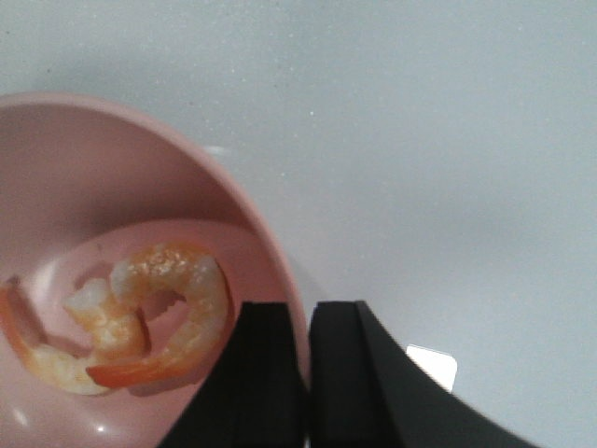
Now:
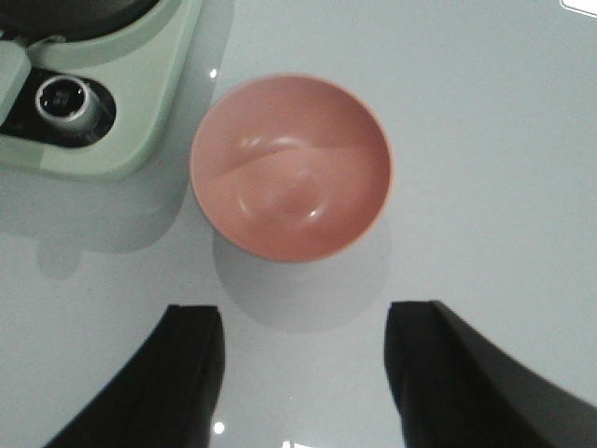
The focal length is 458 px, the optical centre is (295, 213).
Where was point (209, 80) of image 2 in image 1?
out of view
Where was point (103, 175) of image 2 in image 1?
out of view
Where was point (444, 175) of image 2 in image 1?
[490, 283]
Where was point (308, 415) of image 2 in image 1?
out of view
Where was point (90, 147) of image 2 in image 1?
out of view
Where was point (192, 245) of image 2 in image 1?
out of view
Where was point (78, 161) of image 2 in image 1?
out of view
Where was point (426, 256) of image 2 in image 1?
out of view
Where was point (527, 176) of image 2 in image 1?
out of view
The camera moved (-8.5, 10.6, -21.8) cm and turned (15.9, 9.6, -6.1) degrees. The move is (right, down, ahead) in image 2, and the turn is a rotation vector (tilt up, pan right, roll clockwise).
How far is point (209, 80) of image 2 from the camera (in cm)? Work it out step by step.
Match in image 1: out of view, so can't triangulate
Depth ≈ 37.9 cm
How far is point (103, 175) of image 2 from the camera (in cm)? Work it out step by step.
Match in image 1: out of view, so can't triangulate
Depth ≈ 29.8 cm
